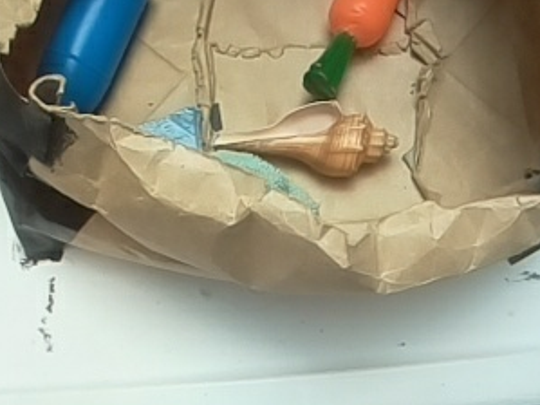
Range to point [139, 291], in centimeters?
29.5 centimeters
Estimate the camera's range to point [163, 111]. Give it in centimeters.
30.4 centimeters
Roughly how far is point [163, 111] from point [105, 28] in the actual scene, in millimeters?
47 millimeters
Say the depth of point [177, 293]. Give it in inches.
11.6 inches
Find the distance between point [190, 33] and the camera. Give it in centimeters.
31.5 centimeters
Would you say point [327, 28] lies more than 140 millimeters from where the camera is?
Yes
